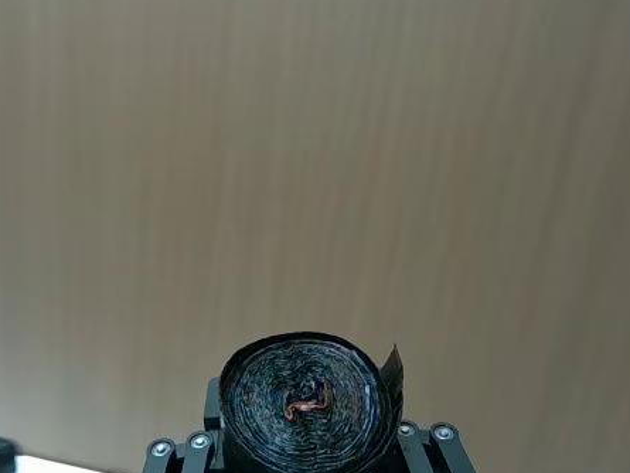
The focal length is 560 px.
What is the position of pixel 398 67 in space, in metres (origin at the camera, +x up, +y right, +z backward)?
(0.115, 0.056, -0.377)

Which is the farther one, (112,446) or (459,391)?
(112,446)

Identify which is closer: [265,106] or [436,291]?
[265,106]

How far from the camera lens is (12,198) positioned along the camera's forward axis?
440 mm

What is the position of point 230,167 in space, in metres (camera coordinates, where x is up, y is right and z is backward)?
(0.051, -0.064, -0.412)

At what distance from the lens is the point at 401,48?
14.69 inches

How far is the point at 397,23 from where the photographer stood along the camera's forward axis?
1.208 feet

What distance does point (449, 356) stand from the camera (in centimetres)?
44.0

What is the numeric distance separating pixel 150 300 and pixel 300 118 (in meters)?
0.20

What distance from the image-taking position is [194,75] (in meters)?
0.39

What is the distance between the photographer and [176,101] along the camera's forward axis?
401mm

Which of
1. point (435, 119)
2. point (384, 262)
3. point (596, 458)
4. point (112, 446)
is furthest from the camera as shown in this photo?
point (112, 446)

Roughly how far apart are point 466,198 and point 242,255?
17.2 cm

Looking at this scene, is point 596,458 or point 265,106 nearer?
point 265,106

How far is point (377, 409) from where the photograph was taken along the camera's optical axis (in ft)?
0.44

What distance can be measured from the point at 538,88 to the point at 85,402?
17.66 inches

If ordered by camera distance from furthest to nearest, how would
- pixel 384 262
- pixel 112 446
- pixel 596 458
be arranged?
1. pixel 112 446
2. pixel 596 458
3. pixel 384 262

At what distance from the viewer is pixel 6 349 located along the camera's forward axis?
1.590 feet

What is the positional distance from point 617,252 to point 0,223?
475 mm

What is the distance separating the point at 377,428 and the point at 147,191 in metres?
0.34

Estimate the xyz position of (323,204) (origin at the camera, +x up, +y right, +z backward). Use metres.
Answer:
(0.024, 0.006, -0.413)

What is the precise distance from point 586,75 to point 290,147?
0.20 meters

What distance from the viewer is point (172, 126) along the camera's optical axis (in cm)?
40.7
